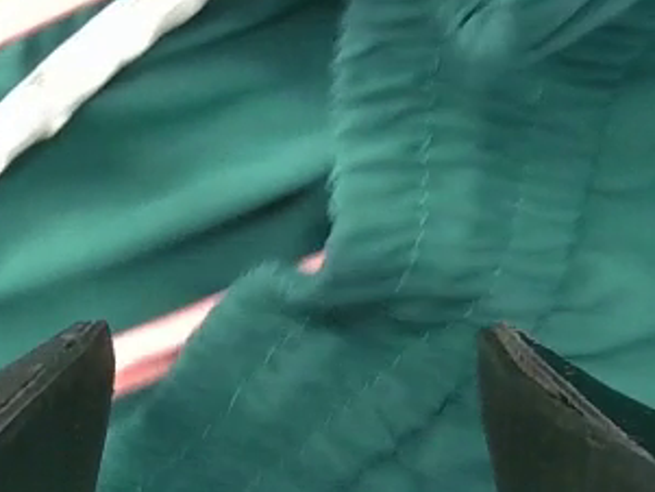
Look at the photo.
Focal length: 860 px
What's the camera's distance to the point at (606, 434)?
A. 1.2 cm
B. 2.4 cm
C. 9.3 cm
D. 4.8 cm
C.
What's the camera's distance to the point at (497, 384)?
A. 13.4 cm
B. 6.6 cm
A.
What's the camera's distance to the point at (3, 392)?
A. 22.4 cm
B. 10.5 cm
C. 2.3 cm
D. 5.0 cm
B.
